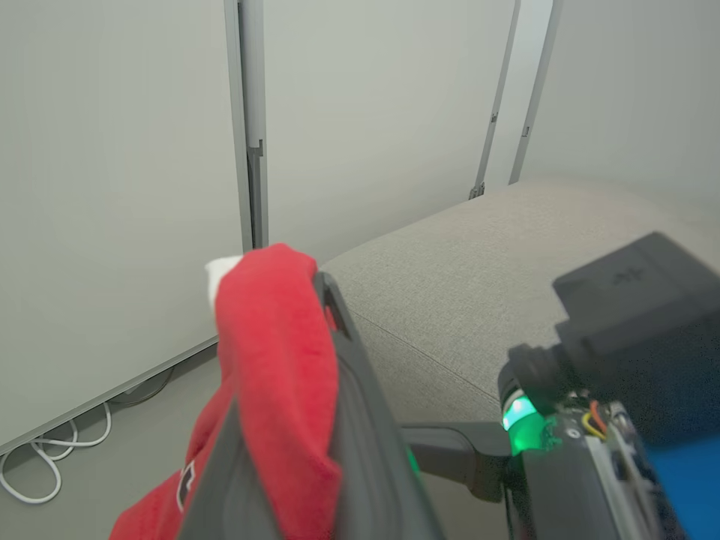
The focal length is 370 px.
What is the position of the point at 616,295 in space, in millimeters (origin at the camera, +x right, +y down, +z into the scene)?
(51, 5, 78)

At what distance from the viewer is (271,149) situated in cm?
73.9

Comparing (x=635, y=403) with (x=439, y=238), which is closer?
(x=635, y=403)

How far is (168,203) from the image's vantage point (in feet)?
2.013

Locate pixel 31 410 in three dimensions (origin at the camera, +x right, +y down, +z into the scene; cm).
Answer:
(-55.6, 24.2, 54.8)

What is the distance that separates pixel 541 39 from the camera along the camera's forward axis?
48.83 inches

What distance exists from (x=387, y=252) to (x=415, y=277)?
0.094 meters

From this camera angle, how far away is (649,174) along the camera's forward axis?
3.731ft

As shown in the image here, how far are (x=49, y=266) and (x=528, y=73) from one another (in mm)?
1494

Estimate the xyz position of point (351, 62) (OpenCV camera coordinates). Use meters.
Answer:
(-0.018, -0.467, 0.808)

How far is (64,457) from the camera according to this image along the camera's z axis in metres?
0.603

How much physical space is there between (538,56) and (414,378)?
130.3cm

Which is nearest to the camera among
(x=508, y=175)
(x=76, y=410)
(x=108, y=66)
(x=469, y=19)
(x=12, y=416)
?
(x=108, y=66)

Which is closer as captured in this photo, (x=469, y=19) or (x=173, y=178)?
(x=173, y=178)

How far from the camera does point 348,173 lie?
95.0cm

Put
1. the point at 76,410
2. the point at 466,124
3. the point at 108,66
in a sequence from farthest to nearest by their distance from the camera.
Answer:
the point at 466,124, the point at 76,410, the point at 108,66

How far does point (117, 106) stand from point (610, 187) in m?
1.183

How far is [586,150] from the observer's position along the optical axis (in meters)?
1.254

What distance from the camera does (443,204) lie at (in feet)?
4.647

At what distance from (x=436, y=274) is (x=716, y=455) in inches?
18.99

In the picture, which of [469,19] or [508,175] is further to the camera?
[508,175]

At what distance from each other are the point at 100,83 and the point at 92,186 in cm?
15.1

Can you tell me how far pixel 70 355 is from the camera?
572 mm
